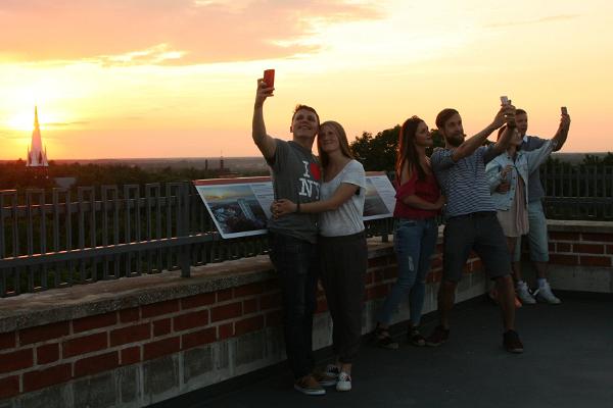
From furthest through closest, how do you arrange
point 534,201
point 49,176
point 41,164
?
point 41,164, point 49,176, point 534,201

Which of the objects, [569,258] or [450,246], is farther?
[569,258]

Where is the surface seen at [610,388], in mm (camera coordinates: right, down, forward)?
(2105, 1277, 5805)

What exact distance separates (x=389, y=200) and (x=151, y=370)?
10.6 feet

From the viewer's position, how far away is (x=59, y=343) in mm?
4668

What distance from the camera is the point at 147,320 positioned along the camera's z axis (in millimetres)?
5191

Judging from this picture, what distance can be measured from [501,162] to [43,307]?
5282mm

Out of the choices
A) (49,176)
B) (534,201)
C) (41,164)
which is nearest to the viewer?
(534,201)

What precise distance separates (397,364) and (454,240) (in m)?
1.14

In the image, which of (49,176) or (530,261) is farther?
(49,176)

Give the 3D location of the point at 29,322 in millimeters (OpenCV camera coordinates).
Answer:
(-1483, 636, 4480)

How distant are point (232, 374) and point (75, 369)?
1.37 m

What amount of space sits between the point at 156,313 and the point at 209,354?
23.3 inches

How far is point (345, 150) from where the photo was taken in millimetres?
5836

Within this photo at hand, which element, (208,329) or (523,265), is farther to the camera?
(523,265)

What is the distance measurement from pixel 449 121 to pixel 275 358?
2.37 meters

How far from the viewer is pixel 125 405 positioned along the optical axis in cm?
504

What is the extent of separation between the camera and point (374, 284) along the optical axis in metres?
7.45

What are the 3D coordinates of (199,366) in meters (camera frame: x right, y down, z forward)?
(-0.71, 1.08, 5.57)

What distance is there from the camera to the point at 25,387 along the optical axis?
448 cm

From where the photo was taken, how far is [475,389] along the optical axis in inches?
228

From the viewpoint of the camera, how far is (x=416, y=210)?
22.4 ft

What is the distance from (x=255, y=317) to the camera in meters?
6.04
